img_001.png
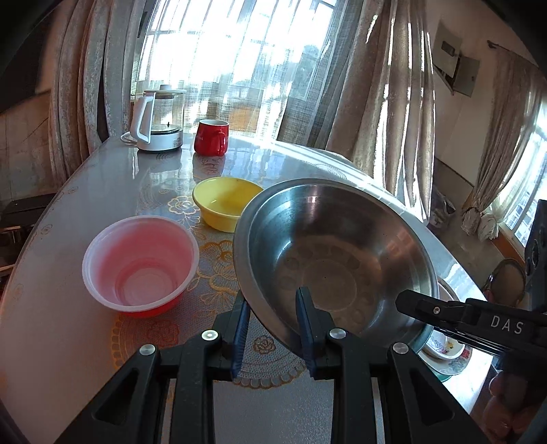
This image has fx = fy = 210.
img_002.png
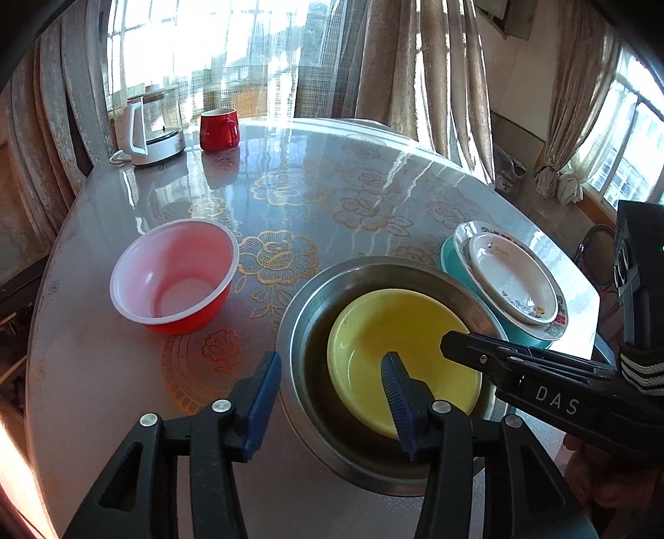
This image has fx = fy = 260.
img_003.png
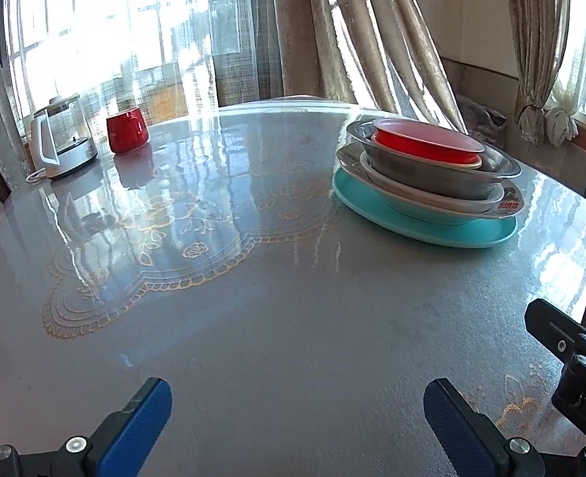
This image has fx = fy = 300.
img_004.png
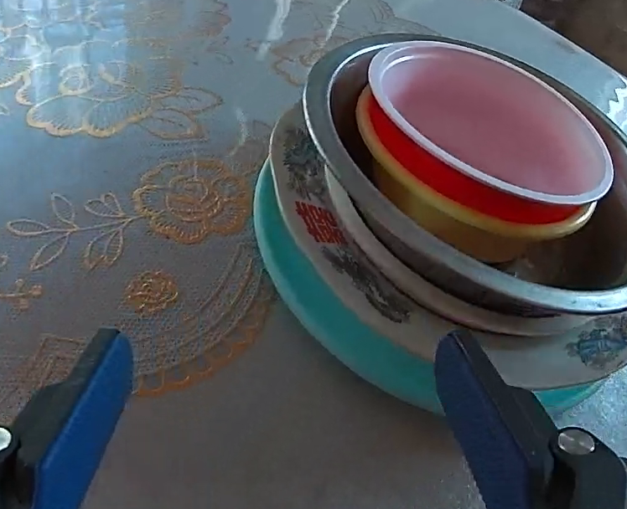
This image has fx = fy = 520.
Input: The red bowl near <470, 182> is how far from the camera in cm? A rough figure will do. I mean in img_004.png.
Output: about 17 cm
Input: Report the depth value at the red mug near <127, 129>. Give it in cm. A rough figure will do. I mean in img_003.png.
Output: about 53 cm
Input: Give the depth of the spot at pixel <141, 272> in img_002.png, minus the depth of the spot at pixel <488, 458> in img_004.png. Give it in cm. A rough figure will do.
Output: 10 cm
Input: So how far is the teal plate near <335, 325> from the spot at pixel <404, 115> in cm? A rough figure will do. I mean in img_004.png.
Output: about 9 cm
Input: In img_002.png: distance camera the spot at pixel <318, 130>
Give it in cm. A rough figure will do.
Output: about 61 cm
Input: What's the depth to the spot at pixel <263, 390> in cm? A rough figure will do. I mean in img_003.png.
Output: about 14 cm
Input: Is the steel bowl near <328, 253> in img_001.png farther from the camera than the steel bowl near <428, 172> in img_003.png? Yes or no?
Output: no
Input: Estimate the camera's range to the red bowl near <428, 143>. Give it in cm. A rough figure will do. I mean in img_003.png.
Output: about 24 cm
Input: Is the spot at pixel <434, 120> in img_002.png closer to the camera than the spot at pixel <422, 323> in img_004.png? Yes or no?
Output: no
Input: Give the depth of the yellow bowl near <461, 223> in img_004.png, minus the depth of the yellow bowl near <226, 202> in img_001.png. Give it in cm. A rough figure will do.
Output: -15 cm
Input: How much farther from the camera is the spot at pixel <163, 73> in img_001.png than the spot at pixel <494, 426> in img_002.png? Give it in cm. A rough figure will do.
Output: 57 cm
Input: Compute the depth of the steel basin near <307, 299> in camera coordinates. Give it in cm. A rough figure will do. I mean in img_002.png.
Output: about 17 cm
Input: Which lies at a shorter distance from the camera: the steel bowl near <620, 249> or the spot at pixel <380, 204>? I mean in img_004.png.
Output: the spot at pixel <380, 204>
